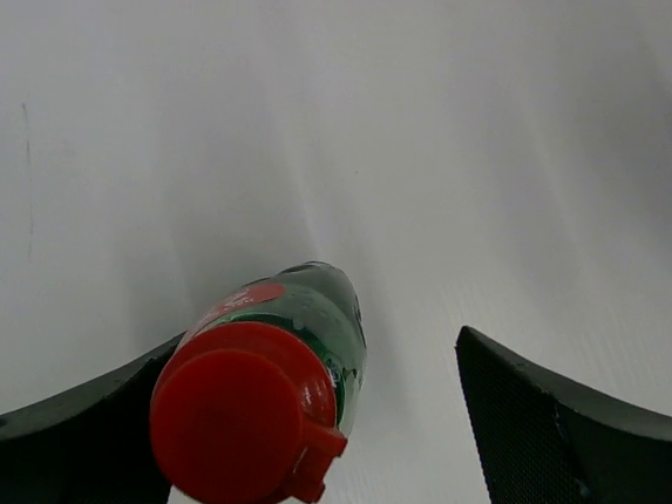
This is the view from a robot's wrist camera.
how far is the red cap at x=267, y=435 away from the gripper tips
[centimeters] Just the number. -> 7.2
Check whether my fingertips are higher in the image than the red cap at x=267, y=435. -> yes
